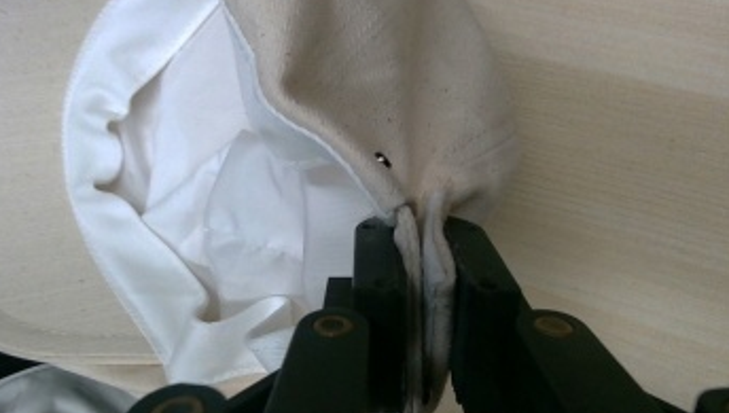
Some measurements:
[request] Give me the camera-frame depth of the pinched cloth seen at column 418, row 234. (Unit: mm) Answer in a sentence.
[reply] The distance between the lens and the pinched cloth seen at column 418, row 234 is 94 mm.
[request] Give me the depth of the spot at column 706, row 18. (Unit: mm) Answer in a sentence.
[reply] The distance between the lens and the spot at column 706, row 18 is 150 mm.
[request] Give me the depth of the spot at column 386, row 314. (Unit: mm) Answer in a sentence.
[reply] The distance between the lens and the spot at column 386, row 314 is 78 mm.
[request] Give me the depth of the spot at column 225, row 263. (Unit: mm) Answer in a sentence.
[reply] The distance between the lens and the spot at column 225, row 263 is 196 mm.
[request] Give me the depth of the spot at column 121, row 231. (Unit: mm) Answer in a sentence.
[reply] The distance between the lens and the spot at column 121, row 231 is 207 mm.
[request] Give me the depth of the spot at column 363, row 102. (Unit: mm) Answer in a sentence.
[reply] The distance between the lens and the spot at column 363, row 102 is 103 mm.
